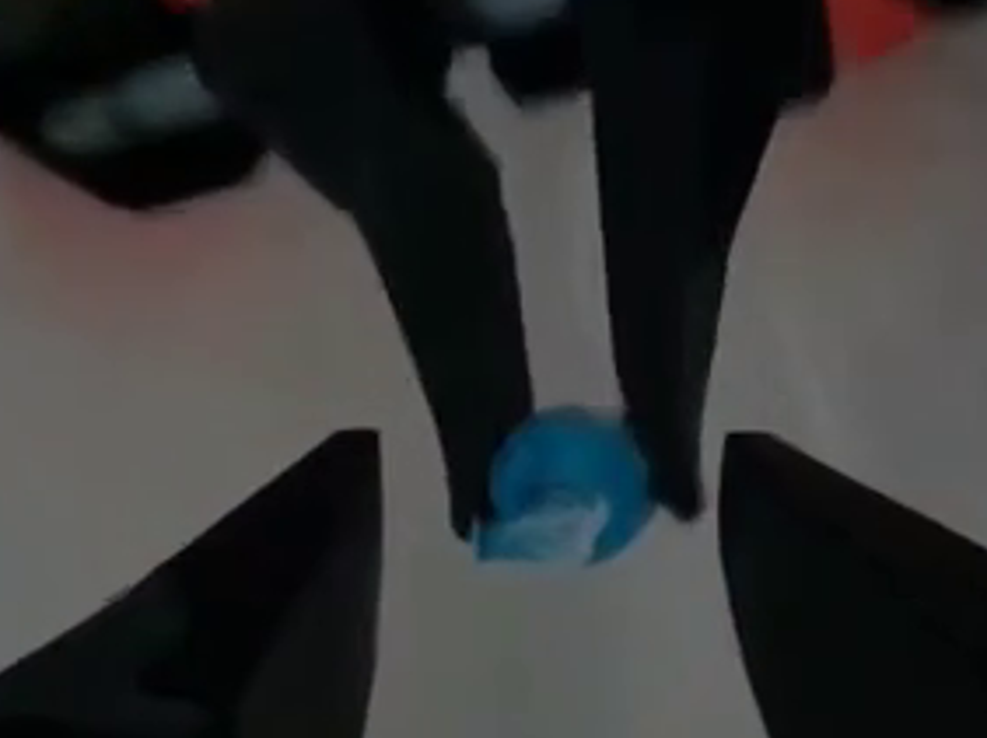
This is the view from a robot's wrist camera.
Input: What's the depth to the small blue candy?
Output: 13.9 centimeters
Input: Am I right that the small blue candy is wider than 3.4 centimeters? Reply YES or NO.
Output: NO
